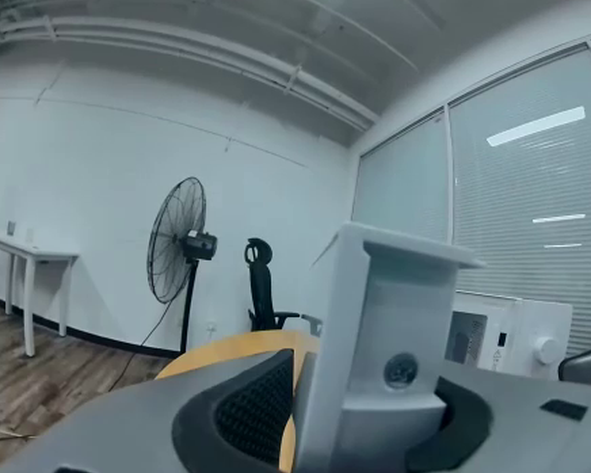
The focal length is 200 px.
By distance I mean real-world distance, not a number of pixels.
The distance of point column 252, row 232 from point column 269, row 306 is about 870 mm.
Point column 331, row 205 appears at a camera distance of 2166 mm.
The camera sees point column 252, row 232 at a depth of 1880 mm.
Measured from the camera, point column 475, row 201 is 870 mm away.
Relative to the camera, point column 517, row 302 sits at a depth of 195 mm.
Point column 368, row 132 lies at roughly 2080 mm from the camera.
